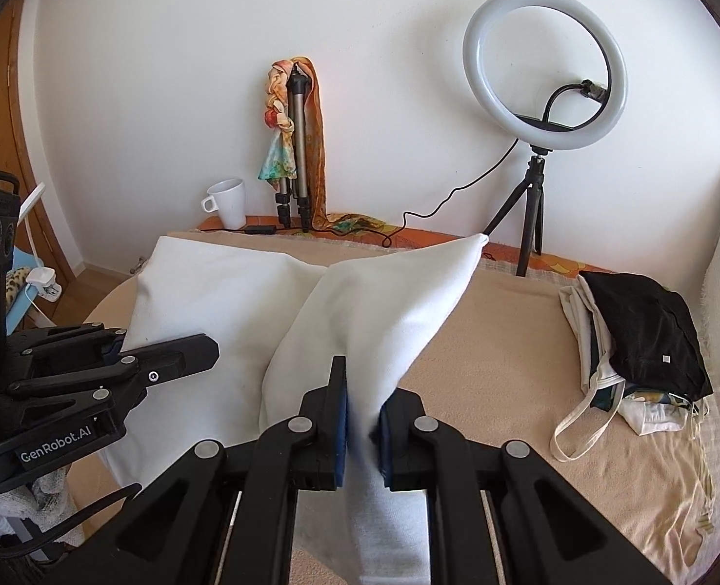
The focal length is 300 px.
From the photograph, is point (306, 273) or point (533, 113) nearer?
point (306, 273)

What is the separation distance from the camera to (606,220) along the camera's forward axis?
0.43 metres

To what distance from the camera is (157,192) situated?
68.9 centimetres

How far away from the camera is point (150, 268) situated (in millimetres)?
128

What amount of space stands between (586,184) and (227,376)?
0.60 metres

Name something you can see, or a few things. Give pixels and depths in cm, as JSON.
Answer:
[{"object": "white cloth", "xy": [394, 304], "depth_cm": 12.4}]

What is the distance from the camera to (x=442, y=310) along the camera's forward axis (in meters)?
0.12

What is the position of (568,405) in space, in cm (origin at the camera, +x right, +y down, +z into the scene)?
(23.7, 12.9, 26.6)

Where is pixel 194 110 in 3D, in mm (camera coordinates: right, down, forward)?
(-370, -407, 510)

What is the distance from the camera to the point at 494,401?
11.17 inches

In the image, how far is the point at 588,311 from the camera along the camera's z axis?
32.0 cm

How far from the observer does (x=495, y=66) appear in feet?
1.12

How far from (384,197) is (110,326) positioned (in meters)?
0.55

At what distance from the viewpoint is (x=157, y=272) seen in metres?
0.13

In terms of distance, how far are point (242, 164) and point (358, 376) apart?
0.62 meters

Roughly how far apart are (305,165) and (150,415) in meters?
0.48

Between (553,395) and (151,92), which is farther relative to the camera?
(151,92)
